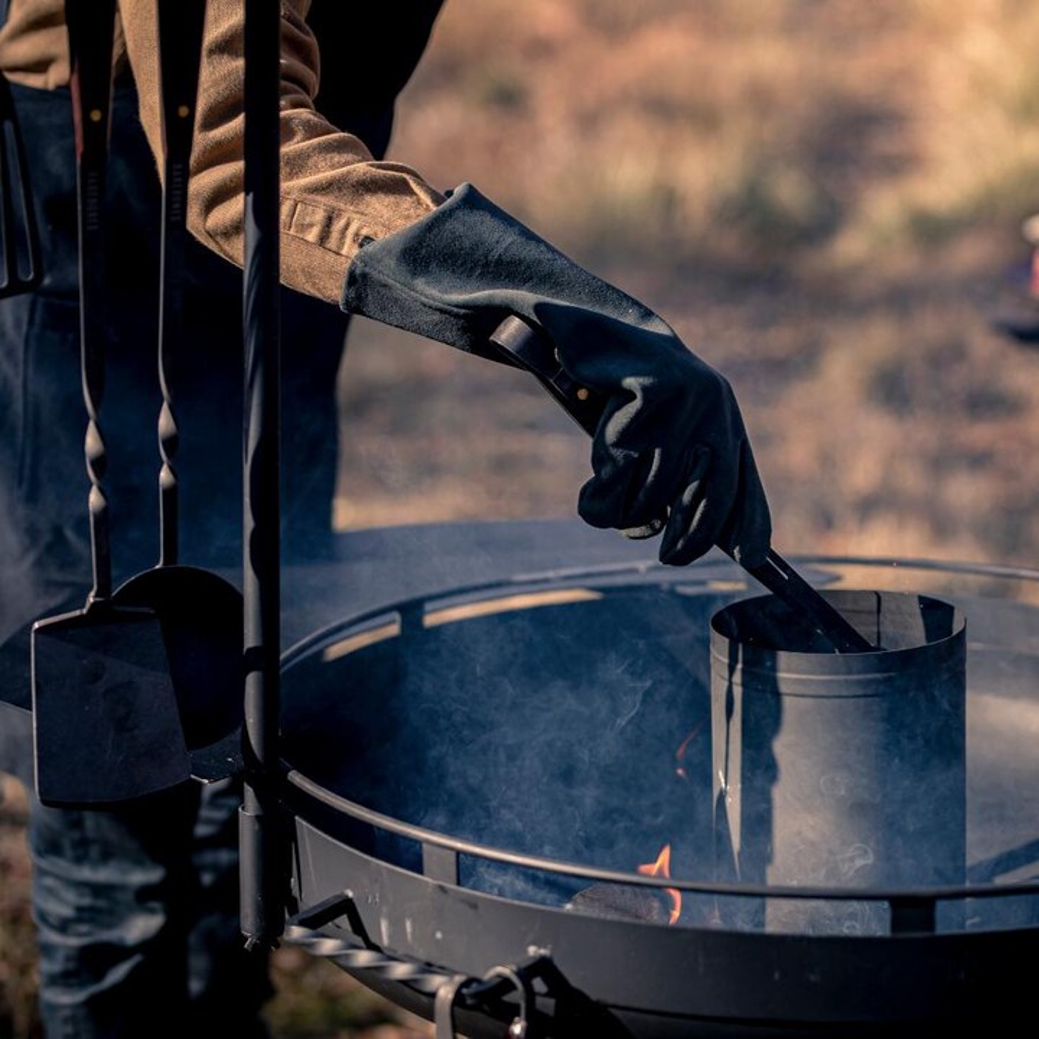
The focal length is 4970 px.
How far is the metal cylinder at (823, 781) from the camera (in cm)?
340.3
